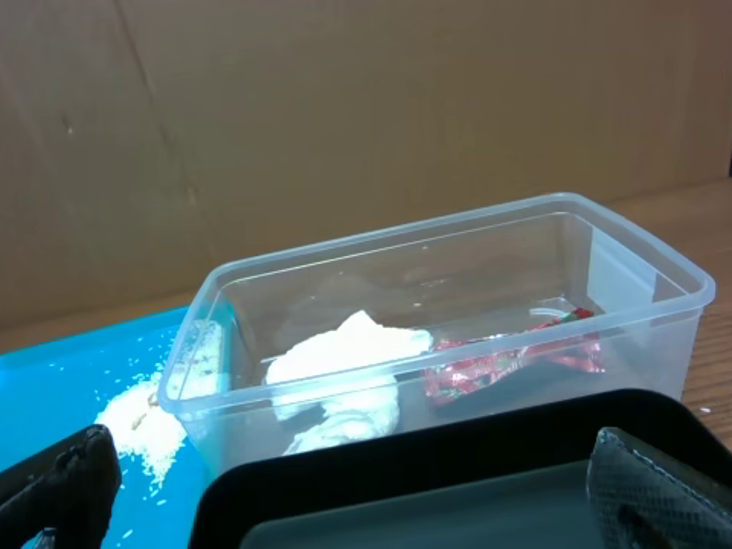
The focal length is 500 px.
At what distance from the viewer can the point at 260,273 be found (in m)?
0.422

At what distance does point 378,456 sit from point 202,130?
425 millimetres

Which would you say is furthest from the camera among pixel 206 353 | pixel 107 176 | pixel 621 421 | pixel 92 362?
pixel 107 176

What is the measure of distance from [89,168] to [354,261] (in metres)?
0.351

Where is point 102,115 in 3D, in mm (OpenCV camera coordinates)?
(-291, -176, 534)

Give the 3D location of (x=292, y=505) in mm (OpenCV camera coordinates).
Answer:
(-44, 137, 292)

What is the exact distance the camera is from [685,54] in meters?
0.557

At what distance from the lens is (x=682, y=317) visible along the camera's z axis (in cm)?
26.4

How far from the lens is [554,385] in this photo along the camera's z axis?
0.960 feet

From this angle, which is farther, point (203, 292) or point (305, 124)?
point (305, 124)

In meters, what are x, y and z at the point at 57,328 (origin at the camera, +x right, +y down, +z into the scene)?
(-0.394, 0.069, 0.615)

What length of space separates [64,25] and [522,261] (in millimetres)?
511

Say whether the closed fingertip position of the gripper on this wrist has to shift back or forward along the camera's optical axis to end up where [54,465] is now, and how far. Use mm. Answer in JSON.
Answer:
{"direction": "back", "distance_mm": 20}

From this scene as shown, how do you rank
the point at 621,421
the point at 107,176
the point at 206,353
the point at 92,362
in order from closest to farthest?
1. the point at 621,421
2. the point at 206,353
3. the point at 92,362
4. the point at 107,176

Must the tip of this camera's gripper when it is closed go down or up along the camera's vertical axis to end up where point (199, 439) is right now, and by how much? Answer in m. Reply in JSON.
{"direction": "down", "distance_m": 0.064}

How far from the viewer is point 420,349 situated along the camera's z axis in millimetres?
394

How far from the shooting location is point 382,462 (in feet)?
0.930

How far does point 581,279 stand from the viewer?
41.7 cm

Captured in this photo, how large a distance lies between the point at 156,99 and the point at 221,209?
0.140 metres

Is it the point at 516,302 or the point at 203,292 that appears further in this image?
the point at 516,302

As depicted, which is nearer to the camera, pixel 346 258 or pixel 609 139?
pixel 346 258

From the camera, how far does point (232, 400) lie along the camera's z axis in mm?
269

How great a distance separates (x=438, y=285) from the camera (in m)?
0.453

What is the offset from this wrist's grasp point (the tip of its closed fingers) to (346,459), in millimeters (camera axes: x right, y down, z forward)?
(-8, 71, 187)

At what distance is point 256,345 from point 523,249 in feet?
0.831

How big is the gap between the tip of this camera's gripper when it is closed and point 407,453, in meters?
0.201

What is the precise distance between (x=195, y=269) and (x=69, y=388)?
8.20 inches
